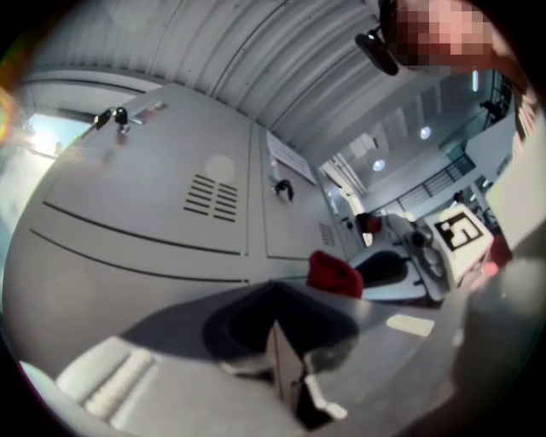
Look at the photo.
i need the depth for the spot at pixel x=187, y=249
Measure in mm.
115

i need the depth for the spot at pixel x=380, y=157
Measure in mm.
4205

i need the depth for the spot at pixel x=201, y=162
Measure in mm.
175

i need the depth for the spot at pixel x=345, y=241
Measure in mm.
402

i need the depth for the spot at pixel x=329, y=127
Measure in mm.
1280

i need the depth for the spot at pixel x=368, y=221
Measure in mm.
1069

